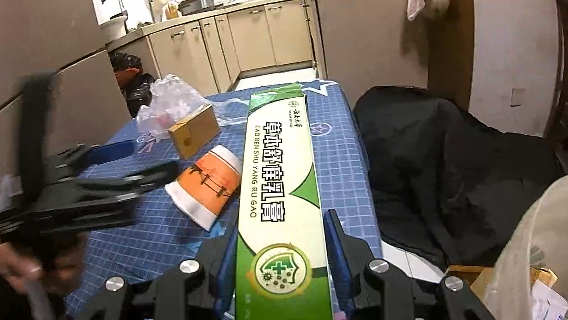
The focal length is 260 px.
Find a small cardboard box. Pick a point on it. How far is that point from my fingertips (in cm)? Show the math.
Where the fingertips would meet: at (288, 227), depth: about 12.9 cm
Small cardboard box: at (284, 317), depth: about 7.6 cm
Forward = object depth - fingertip depth = 7.6 - 12.9 = -5.3 cm
Right of the fingertips: about -0.2 cm
Down from the fingertips: about 1.9 cm
Total distance = sqrt(forward^2 + right^2 + down^2) = sqrt((-5.3)^2 + (-0.2)^2 + 1.9^2) = 5.6 cm
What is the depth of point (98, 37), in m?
0.627
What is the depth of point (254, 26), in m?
2.327
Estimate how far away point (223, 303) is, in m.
0.073
